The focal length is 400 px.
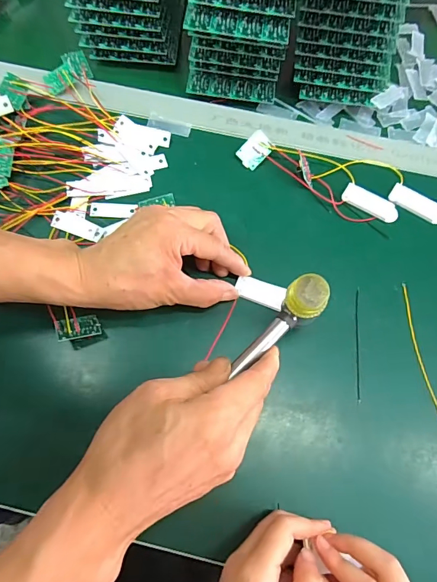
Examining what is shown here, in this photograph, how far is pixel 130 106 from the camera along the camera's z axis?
443 mm

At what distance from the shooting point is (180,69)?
492 mm

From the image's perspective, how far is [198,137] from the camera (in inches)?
17.32

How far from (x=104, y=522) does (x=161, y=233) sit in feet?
0.639

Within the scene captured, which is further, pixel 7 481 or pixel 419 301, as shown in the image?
pixel 419 301

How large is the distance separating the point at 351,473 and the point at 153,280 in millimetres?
222

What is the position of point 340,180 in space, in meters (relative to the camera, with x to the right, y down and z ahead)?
(0.128, -0.116, 0.418)

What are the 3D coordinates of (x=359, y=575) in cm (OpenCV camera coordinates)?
(8.9, 18.0, 25.2)

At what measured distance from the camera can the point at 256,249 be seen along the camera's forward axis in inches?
16.38

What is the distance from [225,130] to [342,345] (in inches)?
10.43

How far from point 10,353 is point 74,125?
241 mm

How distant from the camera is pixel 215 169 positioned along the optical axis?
16.87 inches

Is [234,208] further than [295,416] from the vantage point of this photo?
Yes

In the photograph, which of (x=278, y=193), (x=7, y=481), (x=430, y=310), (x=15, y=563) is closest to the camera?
(x=15, y=563)

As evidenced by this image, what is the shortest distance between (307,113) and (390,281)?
0.746 feet

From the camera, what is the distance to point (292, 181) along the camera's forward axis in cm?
41.7

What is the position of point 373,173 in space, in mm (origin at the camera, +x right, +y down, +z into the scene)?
(165, -125, 422)

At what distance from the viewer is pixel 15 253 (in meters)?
0.296

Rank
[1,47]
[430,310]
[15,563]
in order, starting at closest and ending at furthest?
1. [15,563]
2. [430,310]
3. [1,47]

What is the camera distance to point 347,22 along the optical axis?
409 mm

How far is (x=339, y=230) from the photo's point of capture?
0.405 metres

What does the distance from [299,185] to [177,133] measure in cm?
14.6

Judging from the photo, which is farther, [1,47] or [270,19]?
[1,47]
